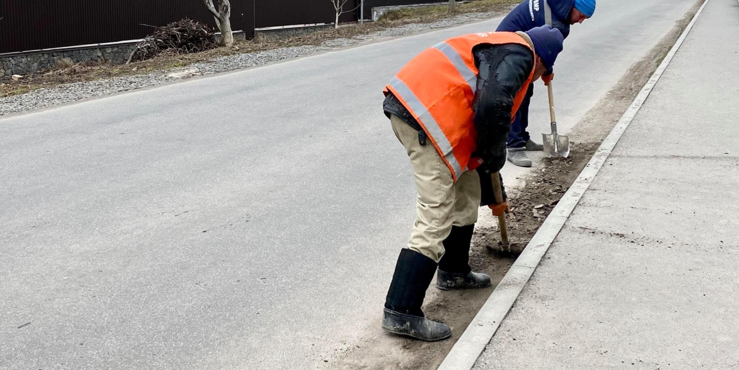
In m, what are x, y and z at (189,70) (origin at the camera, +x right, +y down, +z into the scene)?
(-3.38, -2.15, 13.12)

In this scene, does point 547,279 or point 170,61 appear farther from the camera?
point 170,61

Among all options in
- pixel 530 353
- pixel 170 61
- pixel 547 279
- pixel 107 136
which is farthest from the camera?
pixel 170 61

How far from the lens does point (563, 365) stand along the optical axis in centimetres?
305

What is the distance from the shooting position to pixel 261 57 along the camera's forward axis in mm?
14828

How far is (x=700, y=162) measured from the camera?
20.6 ft

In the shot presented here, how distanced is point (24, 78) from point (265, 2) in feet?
33.0

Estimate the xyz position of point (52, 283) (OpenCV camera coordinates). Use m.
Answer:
(-1.88, 0.59, 4.14)

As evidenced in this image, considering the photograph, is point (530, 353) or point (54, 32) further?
point (54, 32)

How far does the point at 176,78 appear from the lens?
40.5ft

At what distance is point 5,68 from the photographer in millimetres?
14906

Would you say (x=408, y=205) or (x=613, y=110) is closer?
(x=408, y=205)

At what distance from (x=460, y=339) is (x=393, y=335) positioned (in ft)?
1.48

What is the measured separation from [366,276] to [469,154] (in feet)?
4.18

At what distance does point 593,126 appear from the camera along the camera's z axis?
848 cm

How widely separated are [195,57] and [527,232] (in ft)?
39.8

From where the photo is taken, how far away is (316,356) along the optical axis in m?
3.39

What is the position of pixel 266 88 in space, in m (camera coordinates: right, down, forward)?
(-1.61, -1.52, 10.97)

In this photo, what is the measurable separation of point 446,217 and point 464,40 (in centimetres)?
87

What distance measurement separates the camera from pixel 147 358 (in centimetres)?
335

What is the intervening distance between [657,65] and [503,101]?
10673 mm

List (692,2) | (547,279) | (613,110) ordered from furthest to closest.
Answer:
1. (692,2)
2. (613,110)
3. (547,279)

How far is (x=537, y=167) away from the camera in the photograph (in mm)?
6844
